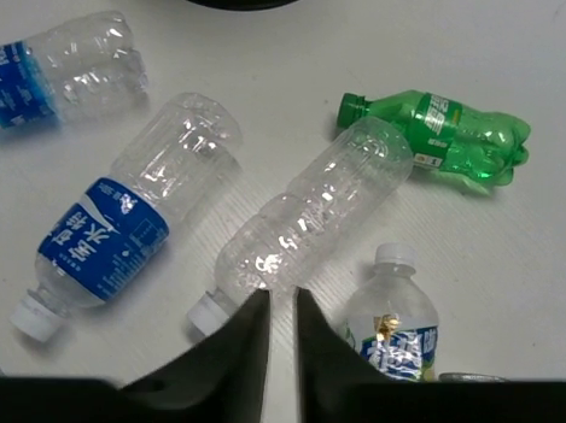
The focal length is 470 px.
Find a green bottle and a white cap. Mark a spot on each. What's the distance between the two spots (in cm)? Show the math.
Green bottle: at (455, 139), depth ~ 38.3 cm
White cap: at (31, 318), depth ~ 30.4 cm
Offset in the image plane ~ 32.9 cm
Depth offset = 38.3 - 30.4 = 7.9 cm
Distance = sqrt(offset in the image plane**2 + depth offset**2) = sqrt(32.9**2 + 7.9**2) = 33.8 cm
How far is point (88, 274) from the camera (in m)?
0.31
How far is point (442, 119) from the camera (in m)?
0.38
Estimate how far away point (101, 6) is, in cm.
44.1
